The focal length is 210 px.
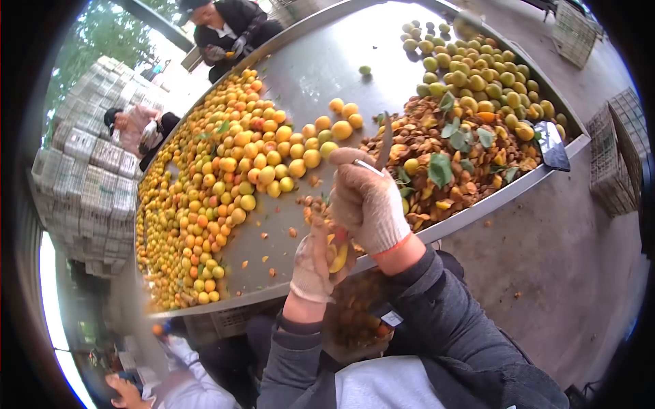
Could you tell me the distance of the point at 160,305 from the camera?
701mm

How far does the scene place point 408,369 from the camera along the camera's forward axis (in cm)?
23.5

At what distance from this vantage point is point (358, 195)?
0.23 m

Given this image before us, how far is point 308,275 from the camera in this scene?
10.22 inches

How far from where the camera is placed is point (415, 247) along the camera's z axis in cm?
24.0

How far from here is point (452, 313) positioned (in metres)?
0.23

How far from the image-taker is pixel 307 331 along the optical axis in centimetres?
27.6

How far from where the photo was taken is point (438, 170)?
13.11 inches

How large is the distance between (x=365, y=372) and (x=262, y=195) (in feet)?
1.60

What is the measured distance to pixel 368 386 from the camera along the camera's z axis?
0.21 m

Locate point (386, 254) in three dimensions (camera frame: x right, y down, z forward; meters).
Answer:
(0.060, 0.058, 0.244)

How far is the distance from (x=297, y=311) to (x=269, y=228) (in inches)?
12.39

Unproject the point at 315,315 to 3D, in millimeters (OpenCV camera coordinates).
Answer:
(-31, 160, 276)

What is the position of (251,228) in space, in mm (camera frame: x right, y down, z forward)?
(-242, 62, 562)
